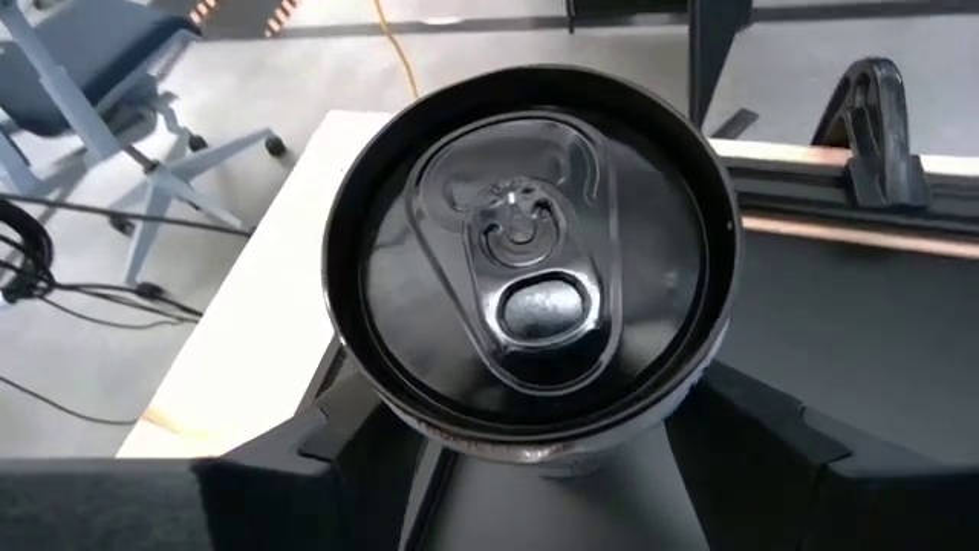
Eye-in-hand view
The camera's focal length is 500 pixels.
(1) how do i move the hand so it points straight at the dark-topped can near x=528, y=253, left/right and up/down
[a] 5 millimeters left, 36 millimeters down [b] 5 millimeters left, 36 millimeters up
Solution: [b] 5 millimeters left, 36 millimeters up
